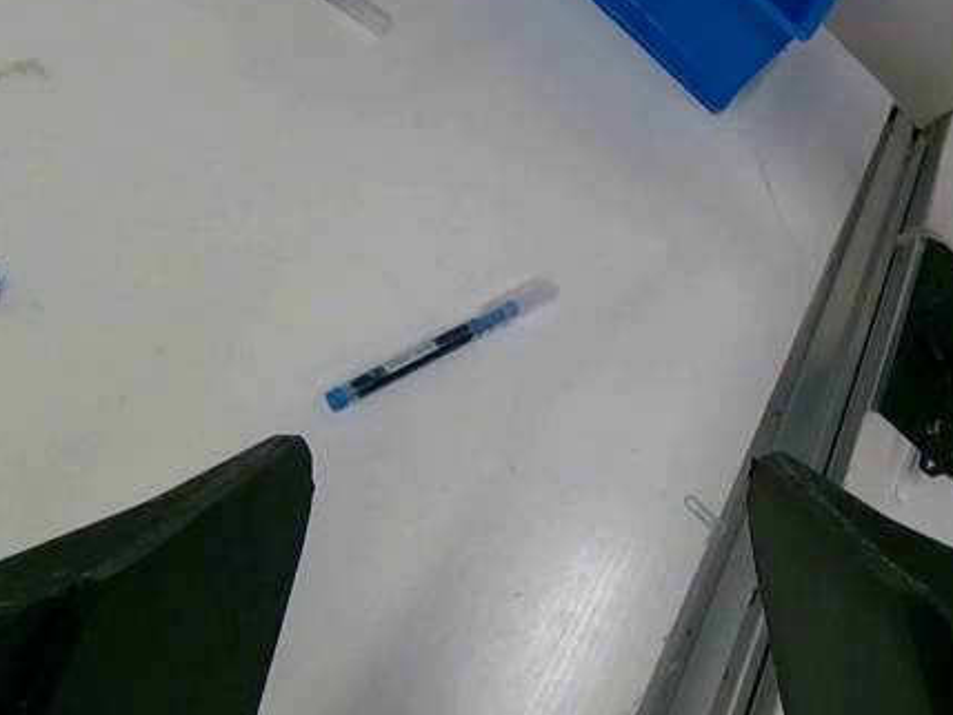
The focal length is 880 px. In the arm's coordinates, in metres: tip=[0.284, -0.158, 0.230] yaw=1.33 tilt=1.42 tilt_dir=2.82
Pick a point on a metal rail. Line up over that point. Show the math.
Metal rail: at (827, 385)
Going straight down, the gripper lands at: (250, 672)
Error right in the picture ≈ 0.325 m
Error up in the picture ≈ 0.208 m
Picture right, in the arm's axes = (cos(yaw), sin(yaw)) = (cos(1.33), sin(1.33)) = (0.238, 0.971)
Picture up, in the arm's axes = (-sin(yaw), cos(yaw)) = (-0.971, 0.238)
Move = error right · picture right + error up · picture up = 0.325 · (0.238, 0.971) + 0.208 · (-0.971, 0.238) = (-0.125, 0.365) m
Target = tip + move = (0.284, -0.158) + (-0.125, 0.365) = (0.159, 0.207) m
Distance to move = √((-0.125)² + 0.365²) = 0.386 m
Lined up to begin with (within 0.02 m)? 0.386 ≥ 0.02, so no
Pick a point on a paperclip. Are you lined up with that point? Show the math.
Paperclip: at (698, 509)
Going straight down, the gripper lands at: (250, 672)
Error right in the picture ≈ 0.212 m
Error up in the picture ≈ 0.104 m
Picture right, in the arm's axes = (cos(yaw), sin(yaw)) = (cos(1.33), sin(1.33)) = (0.238, 0.971)
Picture up, in the arm's axes = (-sin(yaw), cos(yaw)) = (-0.971, 0.238)
Move = error right · picture right + error up · picture up = 0.212 · (0.238, 0.971) + 0.104 · (-0.971, 0.238) = (-0.051, 0.231) m
Target = tip + move = (0.284, -0.158) + (-0.051, 0.231) = (0.233, 0.073) m
Distance to move = √((-0.051)² + 0.231²) = 0.237 m
Lined up (within 0.02 m)? 0.237 ≥ 0.02, so no
